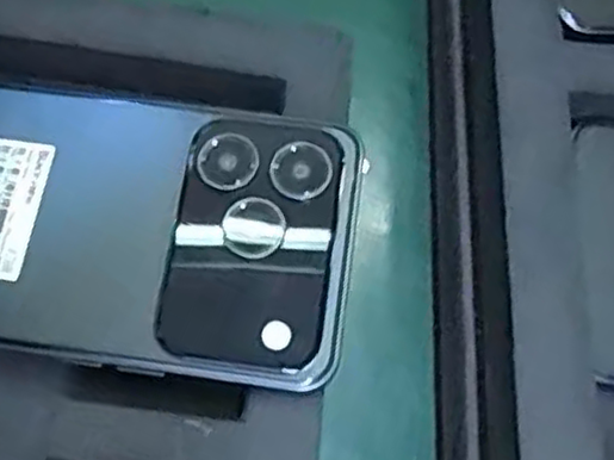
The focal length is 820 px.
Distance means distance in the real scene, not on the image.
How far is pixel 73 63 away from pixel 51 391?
9.6cm

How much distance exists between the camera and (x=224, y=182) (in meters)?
0.22

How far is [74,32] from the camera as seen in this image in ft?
0.80

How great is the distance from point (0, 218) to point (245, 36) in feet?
0.30

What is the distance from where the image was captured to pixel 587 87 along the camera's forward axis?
8.94 inches

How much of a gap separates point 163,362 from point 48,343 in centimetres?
3.1

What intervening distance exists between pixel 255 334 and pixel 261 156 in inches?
1.92

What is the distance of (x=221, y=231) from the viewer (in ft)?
0.72

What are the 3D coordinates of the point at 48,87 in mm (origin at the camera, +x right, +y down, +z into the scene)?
(-77, -43, 238)

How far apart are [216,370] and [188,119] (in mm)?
71

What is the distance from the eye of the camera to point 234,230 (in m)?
0.22

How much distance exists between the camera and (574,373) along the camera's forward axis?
20.7cm

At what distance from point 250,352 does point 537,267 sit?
0.247 ft

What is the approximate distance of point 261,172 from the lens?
0.22 m

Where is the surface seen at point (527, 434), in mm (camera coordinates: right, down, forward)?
(51, 47, 195)

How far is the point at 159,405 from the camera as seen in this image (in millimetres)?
212

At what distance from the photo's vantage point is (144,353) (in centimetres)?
21.2

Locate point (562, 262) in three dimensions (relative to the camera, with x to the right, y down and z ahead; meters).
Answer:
(0.065, 0.008, 0.213)
